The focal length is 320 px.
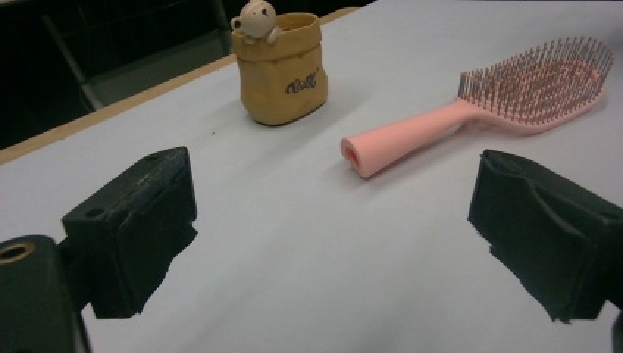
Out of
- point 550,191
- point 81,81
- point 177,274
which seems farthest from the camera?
point 81,81

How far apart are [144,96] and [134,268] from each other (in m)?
0.45

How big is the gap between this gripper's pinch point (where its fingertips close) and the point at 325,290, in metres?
0.07

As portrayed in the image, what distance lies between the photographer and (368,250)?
174mm

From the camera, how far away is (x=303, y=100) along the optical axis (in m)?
0.28

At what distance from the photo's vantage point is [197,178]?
0.811ft

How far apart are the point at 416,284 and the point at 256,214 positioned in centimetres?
10.6

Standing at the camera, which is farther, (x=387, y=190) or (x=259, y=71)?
(x=259, y=71)

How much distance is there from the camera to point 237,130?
29.8 cm

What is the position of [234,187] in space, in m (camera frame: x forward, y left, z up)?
(0.232, 0.055, -0.009)

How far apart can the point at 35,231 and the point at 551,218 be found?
291 millimetres

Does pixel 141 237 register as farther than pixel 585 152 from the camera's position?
No

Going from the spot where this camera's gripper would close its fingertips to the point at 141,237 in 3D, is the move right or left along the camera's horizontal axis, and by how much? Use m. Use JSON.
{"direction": "left", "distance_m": 0.049}

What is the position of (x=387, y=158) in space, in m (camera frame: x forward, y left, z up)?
(0.210, -0.051, 0.012)

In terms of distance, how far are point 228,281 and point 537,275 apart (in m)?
0.14

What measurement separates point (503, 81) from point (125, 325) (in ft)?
0.98

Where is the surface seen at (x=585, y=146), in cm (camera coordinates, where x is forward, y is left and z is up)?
(21.6, -18.9, 2.0)

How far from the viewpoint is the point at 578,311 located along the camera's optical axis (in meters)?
0.06

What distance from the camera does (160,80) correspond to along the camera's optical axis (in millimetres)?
1635

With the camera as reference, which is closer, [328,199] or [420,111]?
[328,199]

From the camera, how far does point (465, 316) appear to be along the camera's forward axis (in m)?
0.14

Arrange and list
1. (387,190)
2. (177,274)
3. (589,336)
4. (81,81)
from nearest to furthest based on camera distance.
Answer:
(589,336)
(177,274)
(387,190)
(81,81)

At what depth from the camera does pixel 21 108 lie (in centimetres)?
127.9

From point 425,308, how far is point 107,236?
0.437 ft

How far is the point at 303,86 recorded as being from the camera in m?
0.28

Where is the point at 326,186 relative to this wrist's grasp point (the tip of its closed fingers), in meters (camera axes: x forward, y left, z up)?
(0.107, -0.001, 0.000)

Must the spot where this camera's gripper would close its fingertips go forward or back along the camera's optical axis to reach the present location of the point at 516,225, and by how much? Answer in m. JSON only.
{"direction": "back", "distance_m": 0.036}
